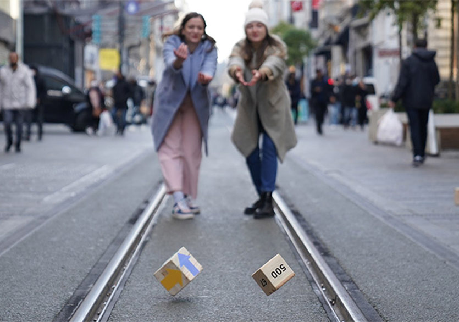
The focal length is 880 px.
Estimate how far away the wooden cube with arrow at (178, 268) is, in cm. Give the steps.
Edges: (162, 286), (194, 257)
Actual size ≈ 22.4 cm
Size in pixels = √((194 - 162)² + (286 - 257)²) = 43 px
Distance = focal length · actual size / size in pixels = 880 · 22.4 / 43 = 458.4 cm
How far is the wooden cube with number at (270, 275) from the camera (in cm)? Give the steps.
Edges: (259, 286), (287, 263)
Actual size ≈ 18.0 cm
Size in pixels = √((287 - 259)² + (286 - 263)²) = 36 px
Distance = focal length · actual size / size in pixels = 880 · 18.0 / 36 = 440.0 cm
